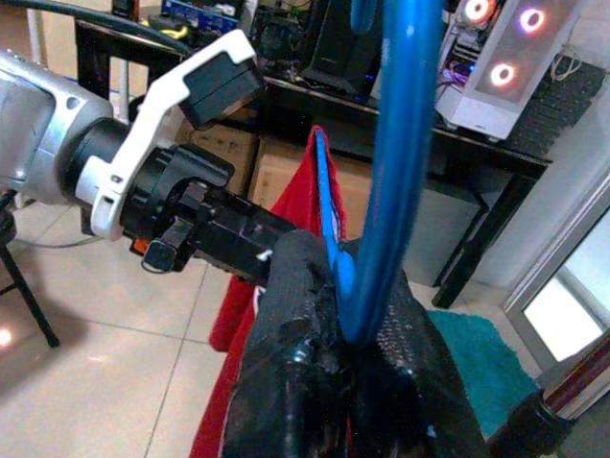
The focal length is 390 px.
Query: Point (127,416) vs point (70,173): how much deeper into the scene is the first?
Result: 68.0 cm
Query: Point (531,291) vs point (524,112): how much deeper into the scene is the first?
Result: 23.9 cm
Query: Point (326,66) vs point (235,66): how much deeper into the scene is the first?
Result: 85.3 cm
